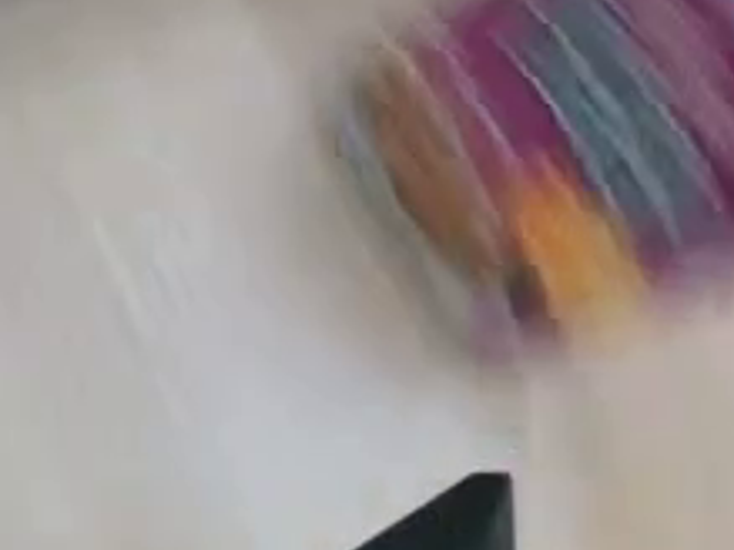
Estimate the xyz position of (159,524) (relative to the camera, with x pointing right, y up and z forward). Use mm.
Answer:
(-38, -48, 221)

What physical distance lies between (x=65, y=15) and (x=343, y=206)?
0.07 meters

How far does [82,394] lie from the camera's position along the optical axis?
0.22 meters

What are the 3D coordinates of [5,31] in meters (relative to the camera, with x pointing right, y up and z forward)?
(-0.068, 0.047, 0.238)

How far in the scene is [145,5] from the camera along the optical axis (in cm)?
25.0

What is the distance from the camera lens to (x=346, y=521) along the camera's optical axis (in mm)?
233

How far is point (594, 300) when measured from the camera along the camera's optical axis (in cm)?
21.7

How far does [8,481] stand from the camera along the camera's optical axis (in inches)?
8.44

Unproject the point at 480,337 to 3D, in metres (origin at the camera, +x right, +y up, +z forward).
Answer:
(0.027, -0.015, 0.256)

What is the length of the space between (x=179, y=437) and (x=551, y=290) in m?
0.08

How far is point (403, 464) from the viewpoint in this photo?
241 millimetres

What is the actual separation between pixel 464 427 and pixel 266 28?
0.10 m

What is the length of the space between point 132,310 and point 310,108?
0.06m

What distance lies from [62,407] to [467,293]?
8.9 cm

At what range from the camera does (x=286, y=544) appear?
22.8 centimetres

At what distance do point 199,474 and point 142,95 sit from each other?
0.08 meters

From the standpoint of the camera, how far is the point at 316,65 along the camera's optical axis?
0.852ft

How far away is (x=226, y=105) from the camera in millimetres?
250
